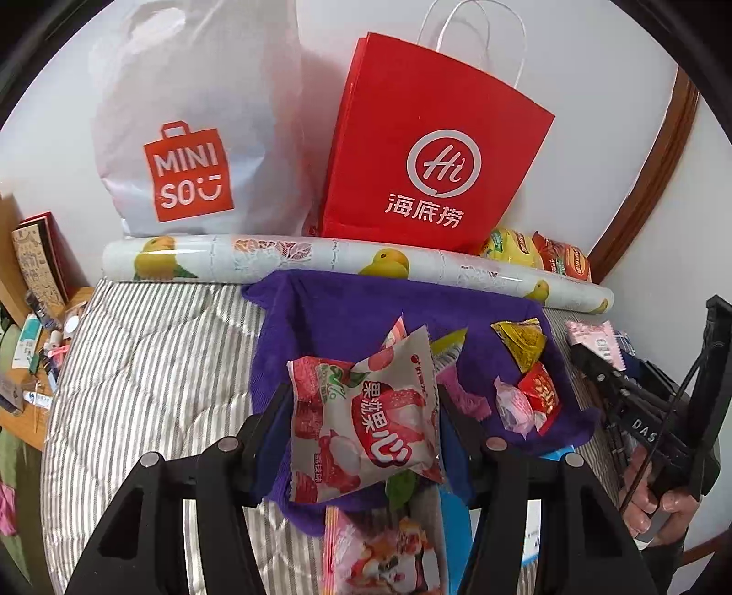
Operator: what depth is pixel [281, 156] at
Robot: 0.226 metres
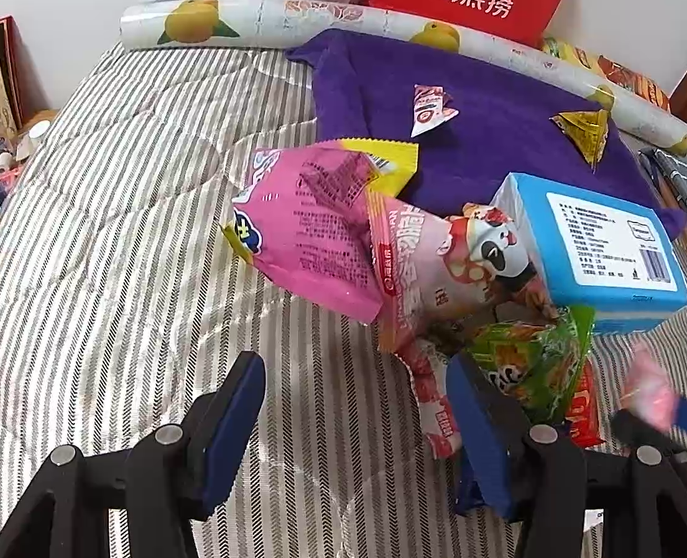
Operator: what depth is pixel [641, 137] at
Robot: 0.428 metres
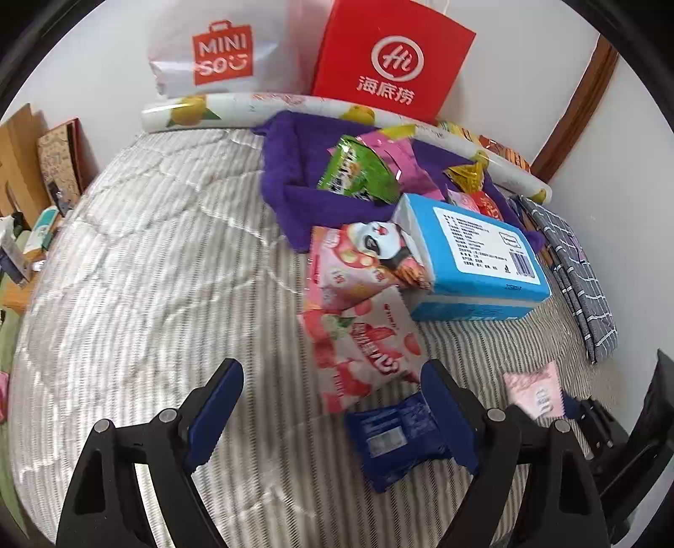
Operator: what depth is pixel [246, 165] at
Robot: 0.262 metres
